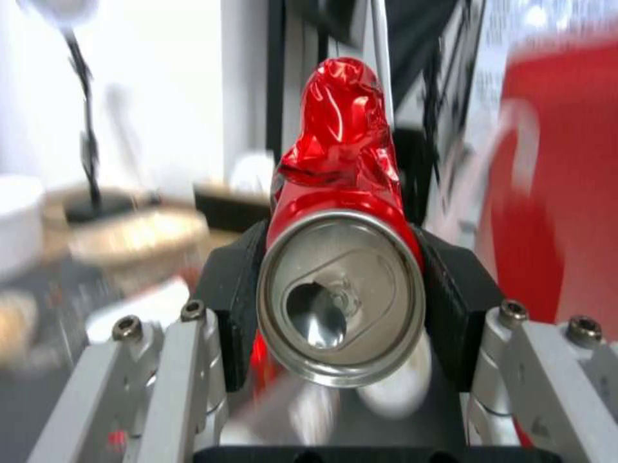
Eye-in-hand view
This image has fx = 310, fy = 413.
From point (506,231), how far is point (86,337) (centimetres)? Just about 49 cm.
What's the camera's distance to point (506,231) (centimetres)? The depth is 23 cm.
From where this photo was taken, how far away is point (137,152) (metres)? Roughly 0.89 m.
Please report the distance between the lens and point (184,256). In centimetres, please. Estimated at 49 cm.
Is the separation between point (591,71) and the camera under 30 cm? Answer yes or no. yes
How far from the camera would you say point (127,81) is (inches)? Somewhere near 33 in.
